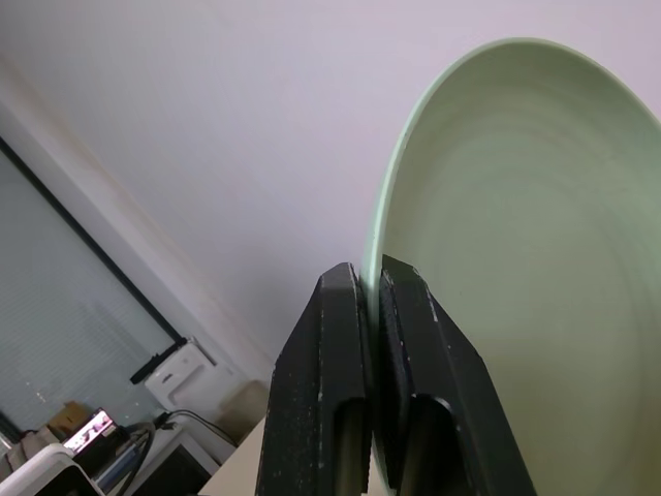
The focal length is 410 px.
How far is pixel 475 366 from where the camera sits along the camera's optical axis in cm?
6.5

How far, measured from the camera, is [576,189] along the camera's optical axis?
0.542 feet

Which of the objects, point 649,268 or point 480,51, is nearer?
point 480,51

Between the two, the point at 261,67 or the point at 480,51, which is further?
the point at 261,67

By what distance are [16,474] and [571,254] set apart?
29.4 cm

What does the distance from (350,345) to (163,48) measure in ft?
3.304

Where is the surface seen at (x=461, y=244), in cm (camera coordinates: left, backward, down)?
(-4.5, -13.3, -0.2)

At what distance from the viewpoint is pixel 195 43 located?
82.8cm

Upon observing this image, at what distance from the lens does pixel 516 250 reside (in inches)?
5.76

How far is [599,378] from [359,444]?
0.134 metres

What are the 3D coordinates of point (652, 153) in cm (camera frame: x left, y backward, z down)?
(-13.5, -16.3, -4.0)

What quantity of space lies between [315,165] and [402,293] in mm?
790

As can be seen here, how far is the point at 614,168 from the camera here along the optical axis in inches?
6.59

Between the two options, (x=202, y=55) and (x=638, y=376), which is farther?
(x=202, y=55)

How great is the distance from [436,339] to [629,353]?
5.52 inches

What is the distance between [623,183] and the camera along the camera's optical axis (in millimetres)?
168

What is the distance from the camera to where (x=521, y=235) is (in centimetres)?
14.9

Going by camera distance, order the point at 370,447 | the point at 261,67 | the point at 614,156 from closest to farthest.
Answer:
the point at 370,447 → the point at 614,156 → the point at 261,67

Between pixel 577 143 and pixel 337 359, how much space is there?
15.3 cm

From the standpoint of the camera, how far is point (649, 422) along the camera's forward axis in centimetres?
14.8

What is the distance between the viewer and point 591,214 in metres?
0.168

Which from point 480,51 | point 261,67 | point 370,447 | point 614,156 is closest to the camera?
point 370,447

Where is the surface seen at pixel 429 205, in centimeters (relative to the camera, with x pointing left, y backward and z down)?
(-3.3, -12.6, -1.4)
